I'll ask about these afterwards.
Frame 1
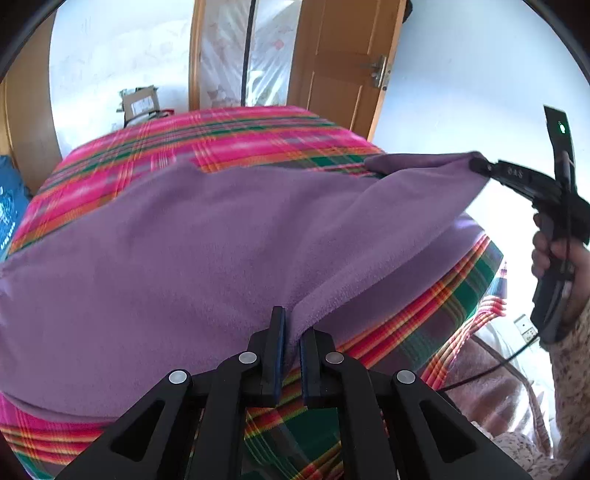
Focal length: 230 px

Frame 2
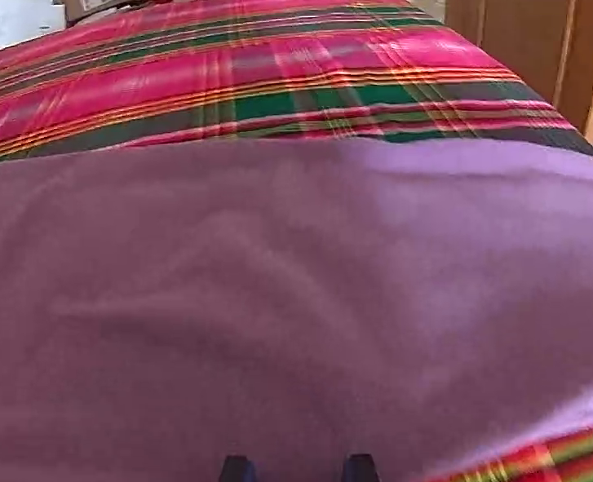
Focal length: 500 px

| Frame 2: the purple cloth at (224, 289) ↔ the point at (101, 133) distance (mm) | 202 |
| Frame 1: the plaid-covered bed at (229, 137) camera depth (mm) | 380 |
